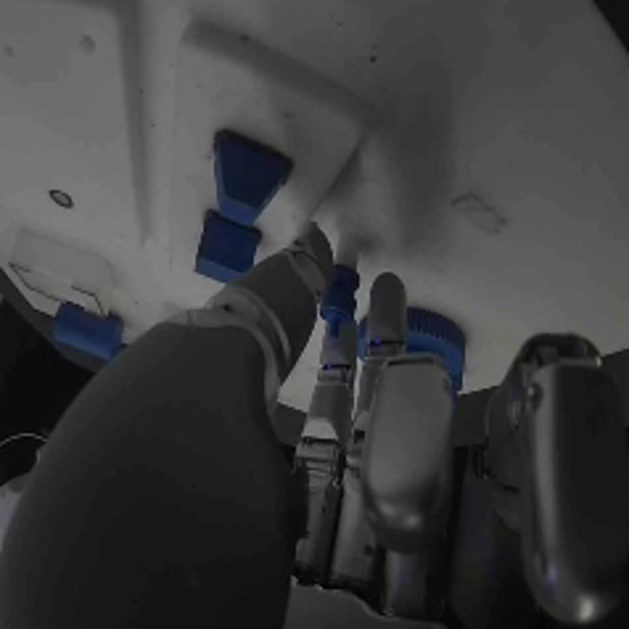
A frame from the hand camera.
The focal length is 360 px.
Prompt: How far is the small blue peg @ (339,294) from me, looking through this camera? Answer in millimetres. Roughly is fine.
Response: Around 152 mm.

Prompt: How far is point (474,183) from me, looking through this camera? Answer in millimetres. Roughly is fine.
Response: Around 110 mm.

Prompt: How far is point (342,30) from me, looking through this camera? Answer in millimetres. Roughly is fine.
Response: Around 81 mm.

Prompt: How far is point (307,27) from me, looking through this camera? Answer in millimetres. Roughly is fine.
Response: Around 82 mm.

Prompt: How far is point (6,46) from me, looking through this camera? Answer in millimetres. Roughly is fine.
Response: Around 76 mm.

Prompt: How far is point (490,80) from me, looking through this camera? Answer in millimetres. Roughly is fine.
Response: Around 82 mm.

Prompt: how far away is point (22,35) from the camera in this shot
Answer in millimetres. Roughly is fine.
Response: Around 74 mm.

